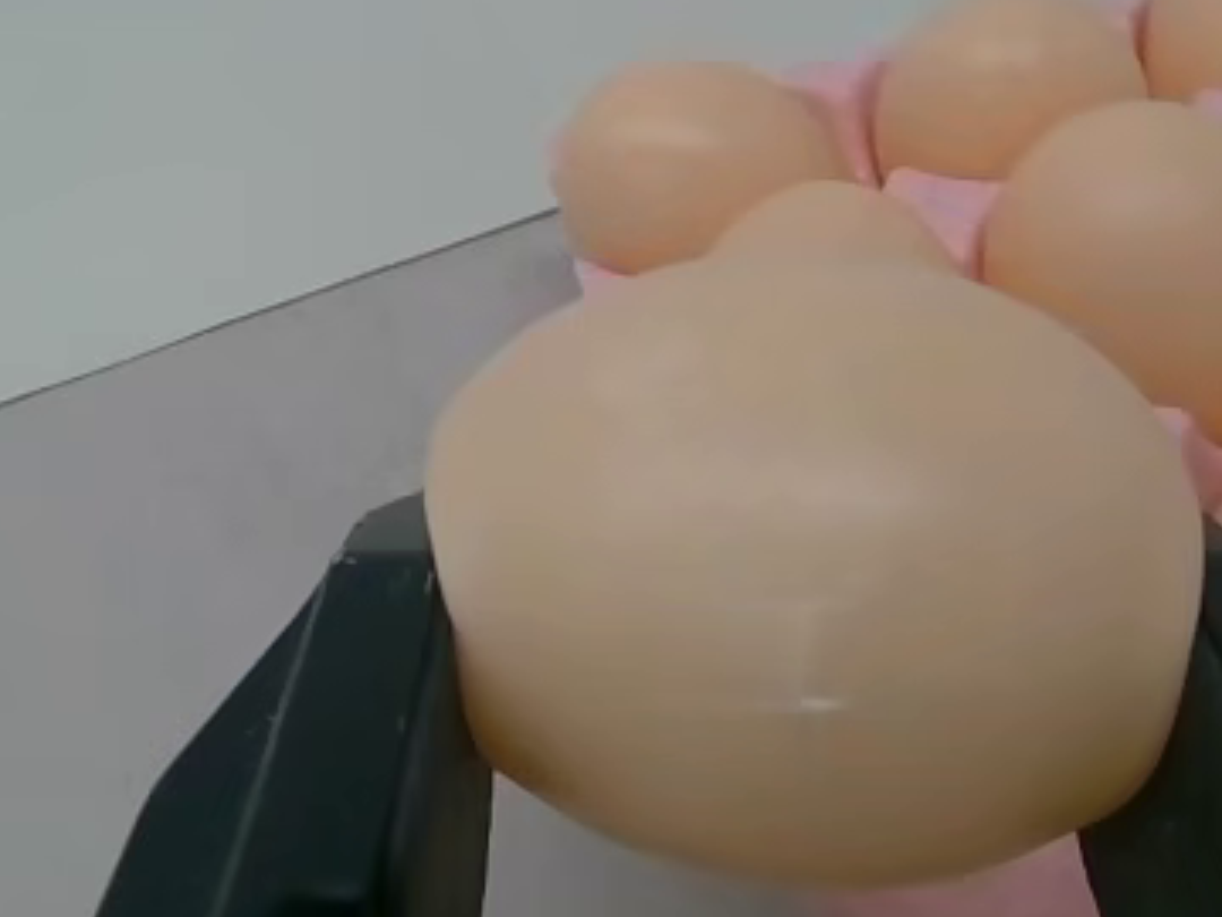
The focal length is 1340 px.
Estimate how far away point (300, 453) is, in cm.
19.7
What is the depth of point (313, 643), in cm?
7.2
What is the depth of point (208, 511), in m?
0.19
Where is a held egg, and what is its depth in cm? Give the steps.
Pixel: (816, 565)
Endpoints: (439, 573), (1199, 573)
Size in pixels = 1199 − 439 = 760 px
Actual size ≈ 4.2 cm
Distance from the camera = focal length × actual size / size in pixels = 1340 × 4.2 / 760 = 7.4 cm
